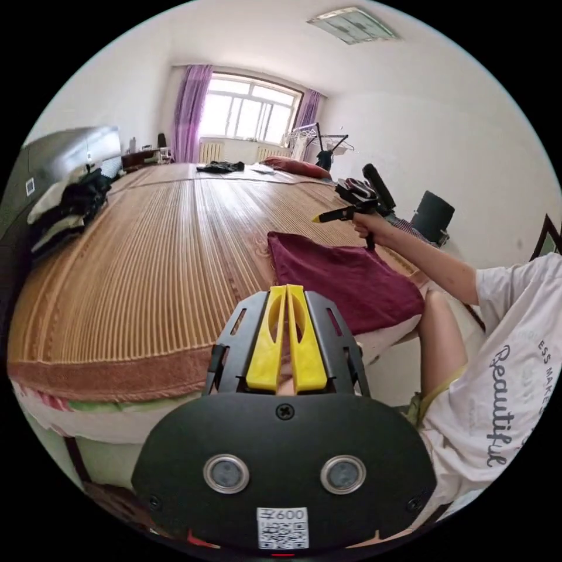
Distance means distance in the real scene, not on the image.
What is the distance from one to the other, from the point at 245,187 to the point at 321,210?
65.6cm

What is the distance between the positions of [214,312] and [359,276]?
22.48 inches

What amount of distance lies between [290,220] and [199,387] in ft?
2.909

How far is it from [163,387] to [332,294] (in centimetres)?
53.5

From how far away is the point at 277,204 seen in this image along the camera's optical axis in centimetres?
105.0

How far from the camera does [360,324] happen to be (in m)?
0.494

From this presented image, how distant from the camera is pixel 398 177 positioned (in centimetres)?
294.7

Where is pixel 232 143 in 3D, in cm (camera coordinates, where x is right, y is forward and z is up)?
(-172.3, 408.9, 471.5)

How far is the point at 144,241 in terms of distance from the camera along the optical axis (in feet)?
1.760

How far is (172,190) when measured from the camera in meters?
0.950

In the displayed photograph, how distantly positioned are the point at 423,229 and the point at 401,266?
2.858 m

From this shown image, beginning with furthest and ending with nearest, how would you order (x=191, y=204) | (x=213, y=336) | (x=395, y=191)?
(x=395, y=191), (x=191, y=204), (x=213, y=336)

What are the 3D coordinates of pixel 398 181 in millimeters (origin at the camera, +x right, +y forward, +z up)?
(2821, 3009, 2587)

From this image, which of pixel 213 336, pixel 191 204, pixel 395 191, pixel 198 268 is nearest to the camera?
pixel 213 336

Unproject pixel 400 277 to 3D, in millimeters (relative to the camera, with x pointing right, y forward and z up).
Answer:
(588, 718, 45)

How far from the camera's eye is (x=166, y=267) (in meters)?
0.481

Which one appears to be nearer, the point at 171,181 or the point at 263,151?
the point at 171,181

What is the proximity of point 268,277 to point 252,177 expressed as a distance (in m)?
1.468

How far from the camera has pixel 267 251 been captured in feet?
2.141

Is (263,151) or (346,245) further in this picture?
(263,151)

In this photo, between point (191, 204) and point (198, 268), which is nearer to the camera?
point (198, 268)

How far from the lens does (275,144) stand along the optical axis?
4.535 metres

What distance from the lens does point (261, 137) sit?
14.488ft
